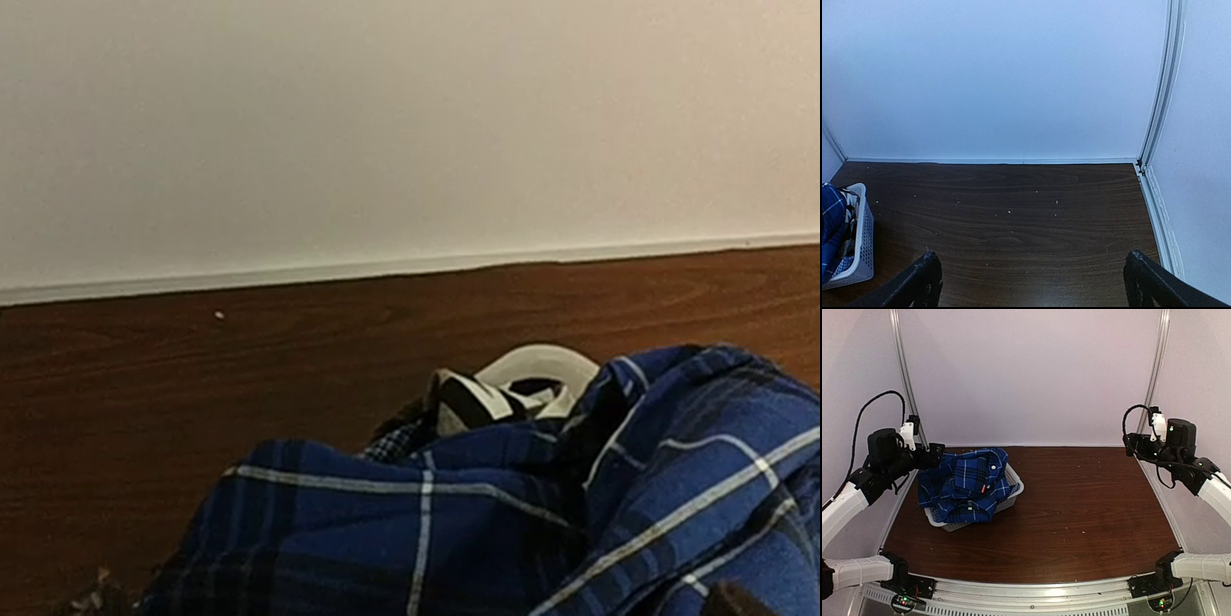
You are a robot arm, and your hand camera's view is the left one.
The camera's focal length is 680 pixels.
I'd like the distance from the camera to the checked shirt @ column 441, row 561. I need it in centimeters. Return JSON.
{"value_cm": 20.8}
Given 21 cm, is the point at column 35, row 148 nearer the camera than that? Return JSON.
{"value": false}
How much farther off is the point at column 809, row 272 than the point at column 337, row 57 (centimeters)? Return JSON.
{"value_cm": 18.6}
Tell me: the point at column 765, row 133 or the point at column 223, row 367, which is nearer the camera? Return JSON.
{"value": "point at column 223, row 367"}
